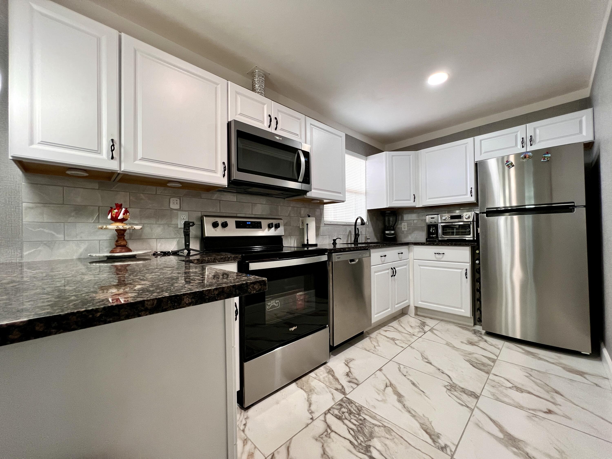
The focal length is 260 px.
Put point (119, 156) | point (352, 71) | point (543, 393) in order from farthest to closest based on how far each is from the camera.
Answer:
point (352, 71)
point (543, 393)
point (119, 156)

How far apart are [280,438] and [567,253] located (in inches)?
104

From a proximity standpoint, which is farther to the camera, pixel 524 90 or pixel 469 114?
pixel 469 114

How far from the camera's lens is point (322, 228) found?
3.06 metres

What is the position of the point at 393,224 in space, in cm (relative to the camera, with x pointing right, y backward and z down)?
(134, -393, -8)

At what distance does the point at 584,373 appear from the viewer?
6.16ft

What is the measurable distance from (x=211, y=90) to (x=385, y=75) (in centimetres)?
154

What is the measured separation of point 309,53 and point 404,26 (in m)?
0.70

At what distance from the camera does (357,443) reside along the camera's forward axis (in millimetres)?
1304

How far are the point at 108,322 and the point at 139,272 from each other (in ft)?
1.60

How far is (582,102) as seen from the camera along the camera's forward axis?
258 cm

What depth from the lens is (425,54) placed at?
2.05 metres

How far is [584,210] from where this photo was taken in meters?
2.10

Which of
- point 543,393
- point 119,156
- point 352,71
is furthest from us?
point 352,71

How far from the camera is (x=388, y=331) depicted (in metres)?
2.75

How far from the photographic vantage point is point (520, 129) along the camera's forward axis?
2.68 m

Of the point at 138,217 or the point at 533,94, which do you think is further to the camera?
the point at 533,94

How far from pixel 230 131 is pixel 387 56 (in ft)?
4.61

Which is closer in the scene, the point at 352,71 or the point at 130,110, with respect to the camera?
the point at 130,110

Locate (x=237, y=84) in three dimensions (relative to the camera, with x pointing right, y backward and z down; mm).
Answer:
(-584, -2197, -1241)

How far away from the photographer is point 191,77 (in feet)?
5.51

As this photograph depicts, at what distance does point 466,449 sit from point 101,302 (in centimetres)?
170

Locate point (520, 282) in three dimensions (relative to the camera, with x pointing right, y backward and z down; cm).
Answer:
(199, -238, 49)
